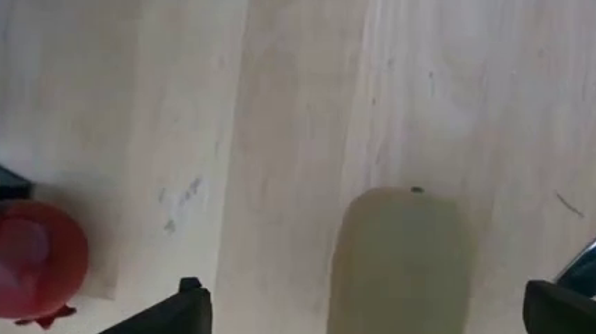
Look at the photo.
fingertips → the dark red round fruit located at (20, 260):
0.136 m
